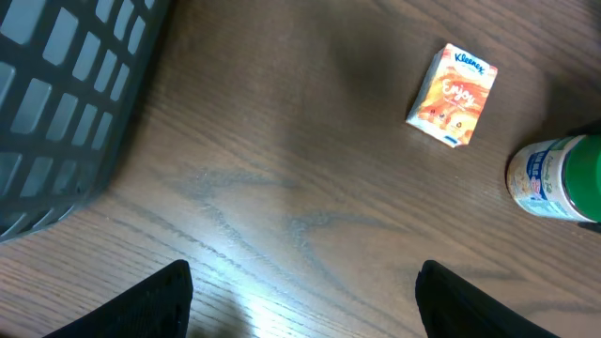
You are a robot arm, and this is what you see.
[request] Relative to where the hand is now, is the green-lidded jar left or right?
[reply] Right, that's it.
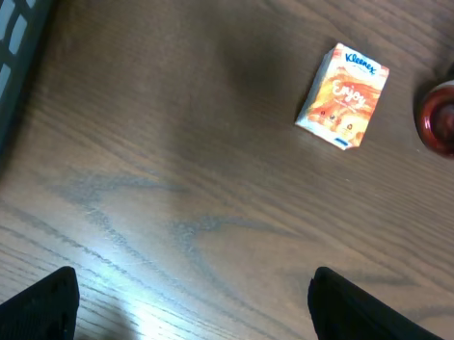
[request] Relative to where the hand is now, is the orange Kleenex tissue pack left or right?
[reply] Right, that's it.
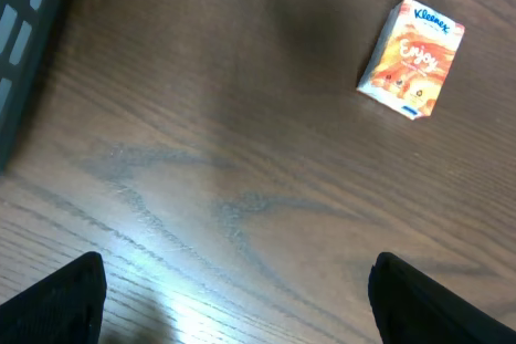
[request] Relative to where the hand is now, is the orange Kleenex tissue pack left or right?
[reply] Right, that's it.
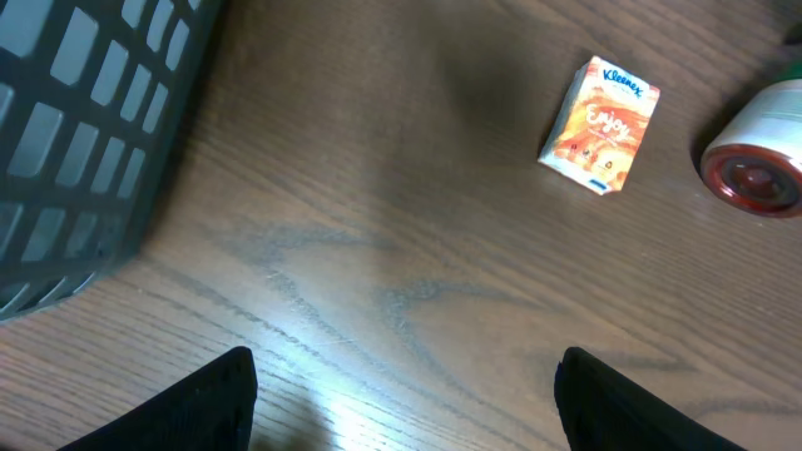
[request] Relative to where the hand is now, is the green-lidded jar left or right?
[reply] Right, that's it.
